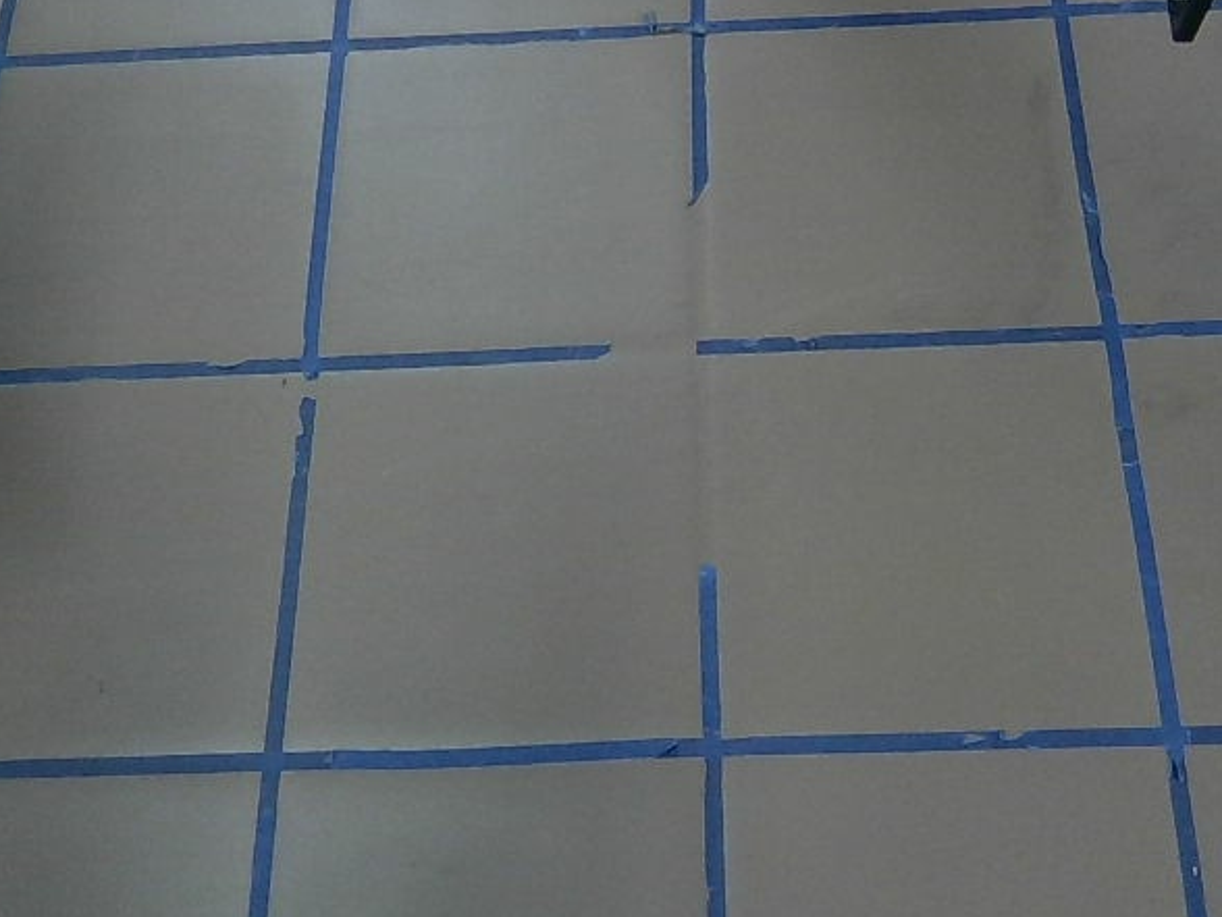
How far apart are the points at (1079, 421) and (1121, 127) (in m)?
0.209
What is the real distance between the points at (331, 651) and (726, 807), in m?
0.238
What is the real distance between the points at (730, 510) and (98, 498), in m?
0.376
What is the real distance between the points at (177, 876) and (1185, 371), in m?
0.636
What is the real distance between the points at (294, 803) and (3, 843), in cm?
15.8
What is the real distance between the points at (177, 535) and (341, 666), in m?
0.132
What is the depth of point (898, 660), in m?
0.800
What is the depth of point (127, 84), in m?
0.990
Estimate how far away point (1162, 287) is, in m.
0.883
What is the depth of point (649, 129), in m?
0.951
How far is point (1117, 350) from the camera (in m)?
0.869
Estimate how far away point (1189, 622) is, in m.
0.800
